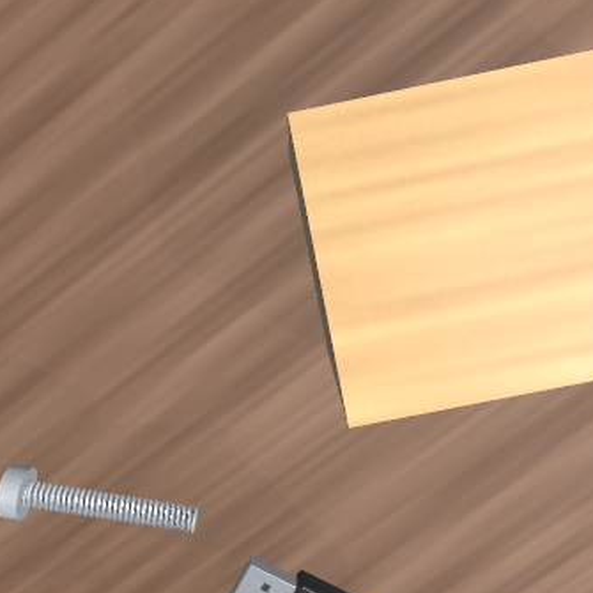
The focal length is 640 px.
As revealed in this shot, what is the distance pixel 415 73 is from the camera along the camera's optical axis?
13.8cm

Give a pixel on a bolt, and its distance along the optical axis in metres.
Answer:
[34, 492], 0.140 metres

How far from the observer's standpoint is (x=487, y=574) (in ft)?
0.50

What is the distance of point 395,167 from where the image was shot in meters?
0.09

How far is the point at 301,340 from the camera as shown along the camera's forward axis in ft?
0.47

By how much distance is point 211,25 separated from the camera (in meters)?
0.14

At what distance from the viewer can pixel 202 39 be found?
13.7cm

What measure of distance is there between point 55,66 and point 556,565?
6.28 inches

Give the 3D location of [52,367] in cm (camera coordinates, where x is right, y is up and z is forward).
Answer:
(-5.5, -1.6, 14.5)

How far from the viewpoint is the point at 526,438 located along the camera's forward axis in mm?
148

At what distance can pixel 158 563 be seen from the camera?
5.92 inches

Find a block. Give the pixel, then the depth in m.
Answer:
(551, 220), 0.089 m

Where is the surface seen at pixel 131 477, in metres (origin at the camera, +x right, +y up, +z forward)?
(-0.038, -0.042, 0.148)
